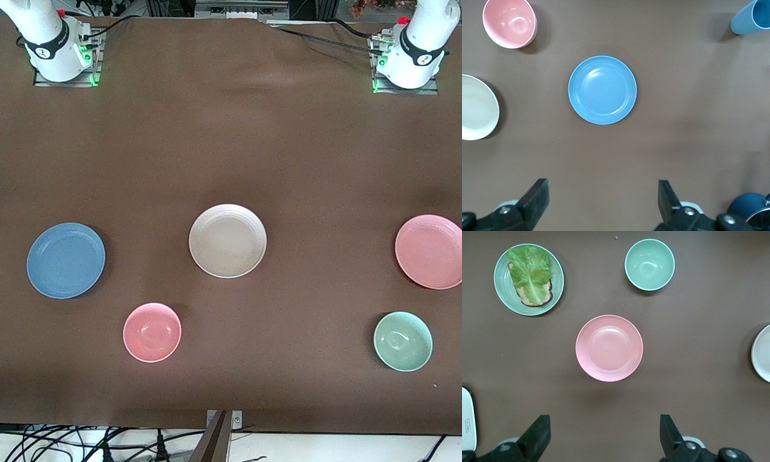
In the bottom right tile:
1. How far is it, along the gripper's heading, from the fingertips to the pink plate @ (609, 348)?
41.3 centimetres.
